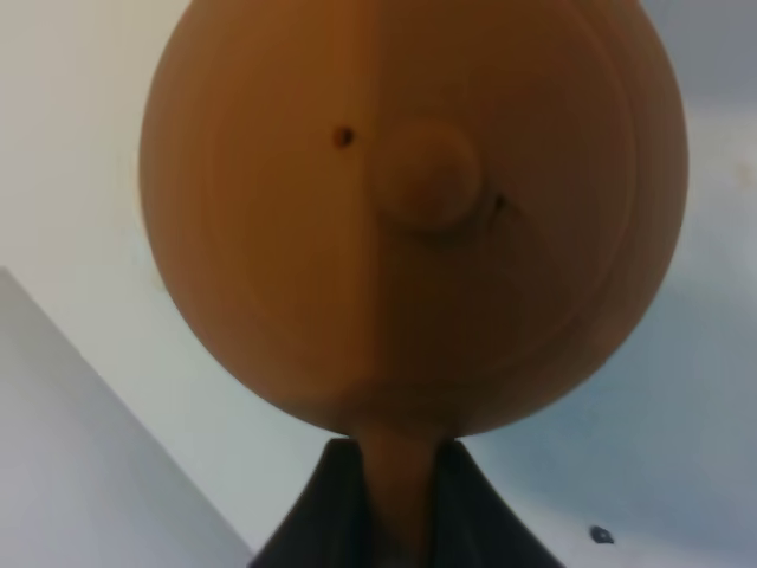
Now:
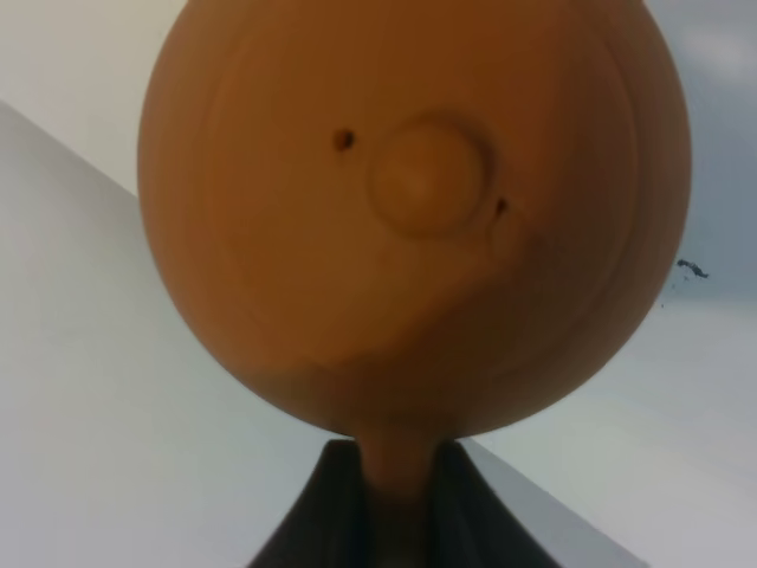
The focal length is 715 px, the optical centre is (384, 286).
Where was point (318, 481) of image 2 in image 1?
on the gripper
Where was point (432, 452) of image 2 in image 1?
on the gripper
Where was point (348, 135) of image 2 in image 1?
moved
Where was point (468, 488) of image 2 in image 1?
on the gripper
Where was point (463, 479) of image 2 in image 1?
on the gripper
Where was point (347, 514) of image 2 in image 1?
on the gripper
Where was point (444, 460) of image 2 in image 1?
on the gripper
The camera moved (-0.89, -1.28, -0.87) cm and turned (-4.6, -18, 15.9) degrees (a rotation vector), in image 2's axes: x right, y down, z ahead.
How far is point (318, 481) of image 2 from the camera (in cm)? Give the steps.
In image 1: it moves with the camera, so can't triangulate
Depth by eye ≈ 10.2 cm
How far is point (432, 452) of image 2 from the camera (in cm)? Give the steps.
In image 1: it moves with the camera, so can't triangulate
Depth by eye ≈ 10.5 cm
